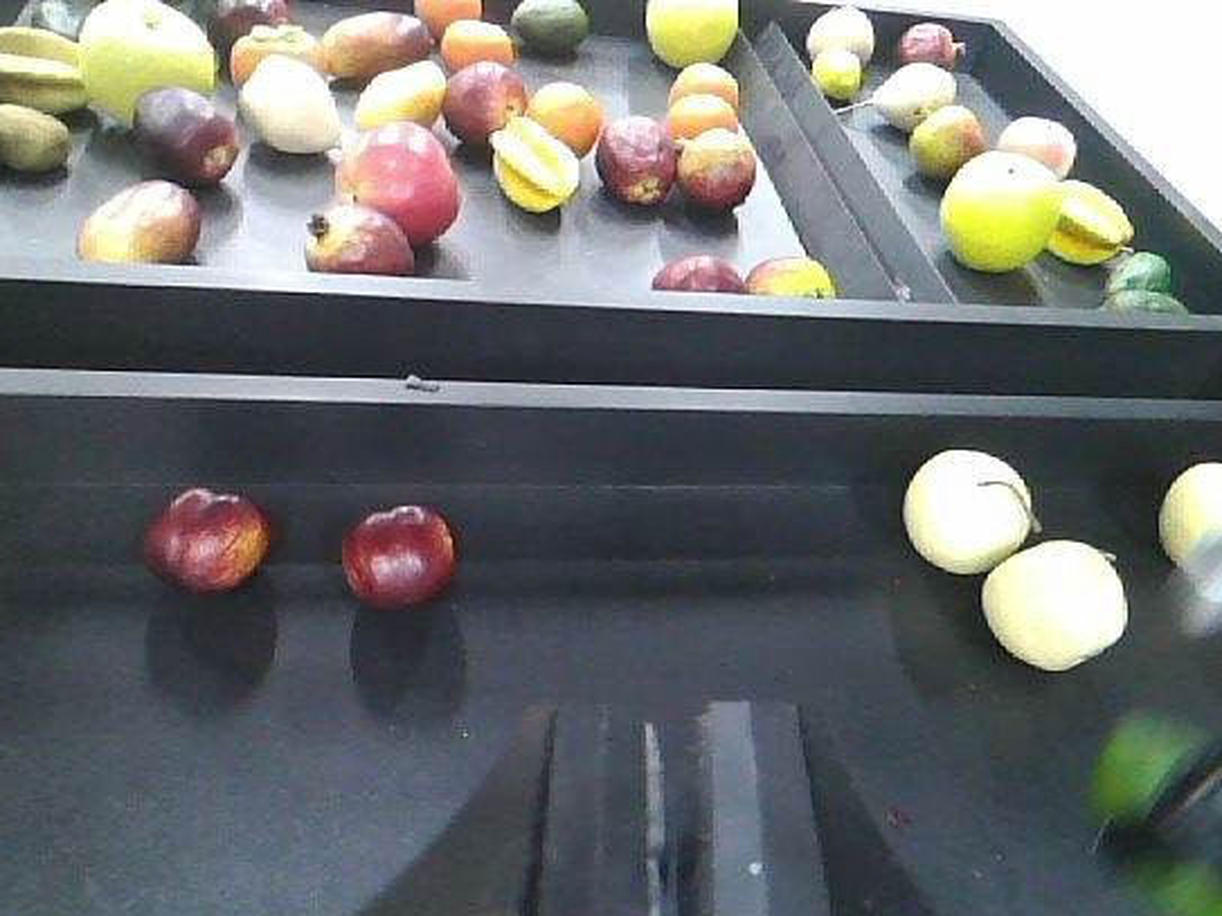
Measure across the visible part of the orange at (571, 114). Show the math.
True span ≈ 6.7 cm
Endpoints: (539, 89), (597, 135)
Apparent span = √((597 − 539)² + (135 − 89)²) = 74 px
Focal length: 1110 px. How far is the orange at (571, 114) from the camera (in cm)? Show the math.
Depth = focal length × true span / apparent span = 1110 × 6.7 / 74 = 100.5 cm
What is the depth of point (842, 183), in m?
1.08
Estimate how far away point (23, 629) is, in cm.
59.5
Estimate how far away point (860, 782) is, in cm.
60.9
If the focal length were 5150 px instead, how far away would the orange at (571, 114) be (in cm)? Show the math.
Depth = focal length × true span / apparent span = 5150 × 6.7 / 74 = 466.3 cm
